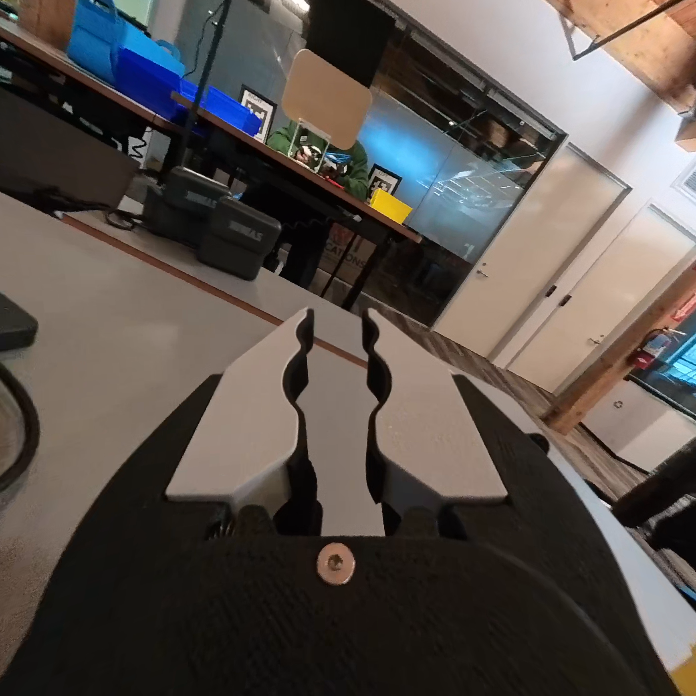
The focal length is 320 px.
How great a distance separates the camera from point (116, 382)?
0.186m

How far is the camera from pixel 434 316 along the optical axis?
13.678ft

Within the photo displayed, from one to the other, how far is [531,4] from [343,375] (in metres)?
4.250

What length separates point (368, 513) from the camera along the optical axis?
0.206 m

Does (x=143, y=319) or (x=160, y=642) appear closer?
(x=160, y=642)

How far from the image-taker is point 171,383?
0.685 ft

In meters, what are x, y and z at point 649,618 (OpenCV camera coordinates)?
(0.237, 0.213, 0.268)

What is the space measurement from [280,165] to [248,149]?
6.47 inches

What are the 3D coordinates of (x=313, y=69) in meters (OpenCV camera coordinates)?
(-0.138, -1.095, 1.232)

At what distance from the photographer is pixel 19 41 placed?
45.26 inches

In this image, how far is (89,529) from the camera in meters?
0.058

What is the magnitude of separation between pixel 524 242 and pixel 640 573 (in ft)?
13.560

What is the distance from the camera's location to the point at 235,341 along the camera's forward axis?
28.7cm

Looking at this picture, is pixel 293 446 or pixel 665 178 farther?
pixel 665 178

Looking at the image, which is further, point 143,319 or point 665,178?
point 665,178

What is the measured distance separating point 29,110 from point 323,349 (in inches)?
17.98

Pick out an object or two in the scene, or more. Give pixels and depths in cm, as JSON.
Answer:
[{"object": "grey table", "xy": [129, 354], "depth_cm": 21.0}]

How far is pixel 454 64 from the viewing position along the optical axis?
3045mm
